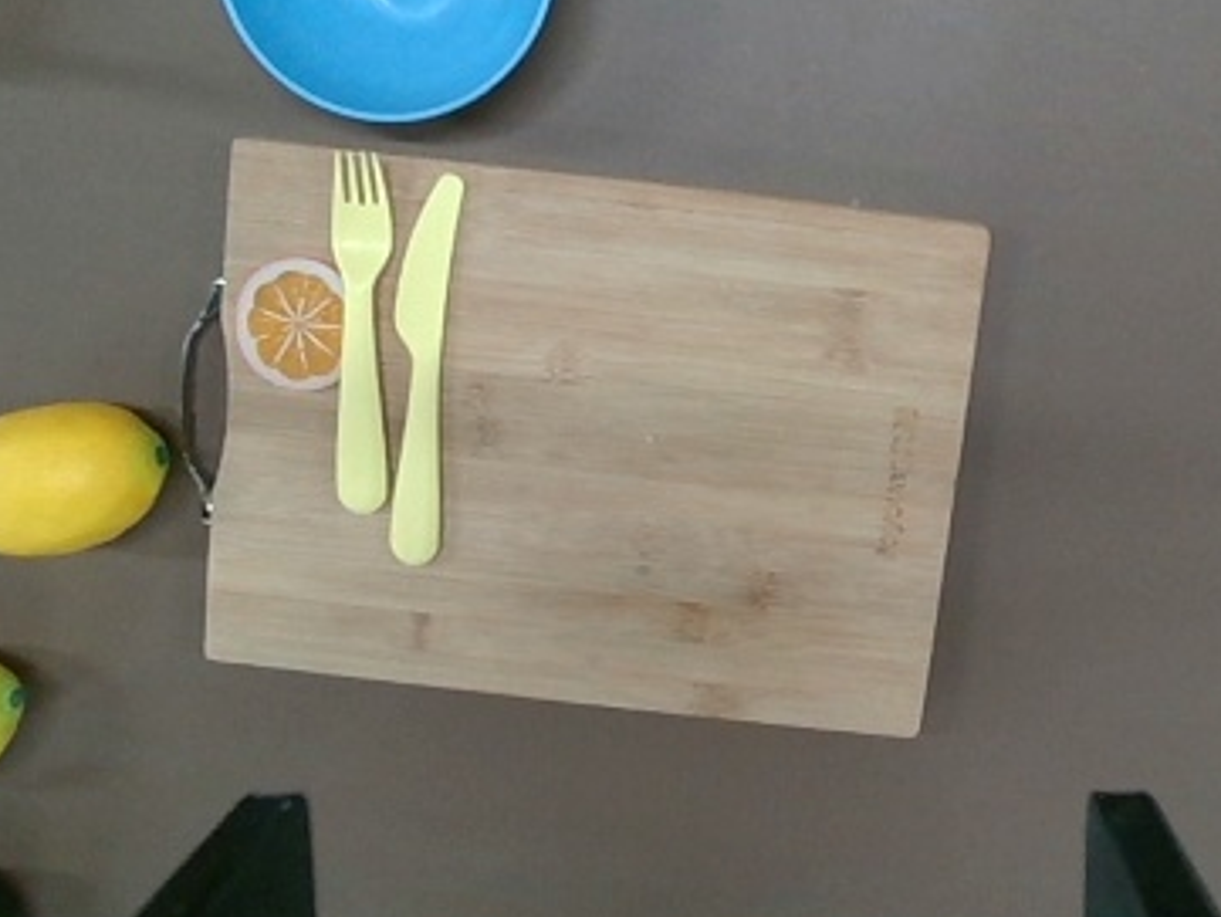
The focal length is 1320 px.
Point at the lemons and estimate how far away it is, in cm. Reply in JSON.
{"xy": [59, 475], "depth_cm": 53.9}
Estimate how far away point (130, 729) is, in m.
0.61
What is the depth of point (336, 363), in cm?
56.8
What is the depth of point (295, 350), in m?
0.57
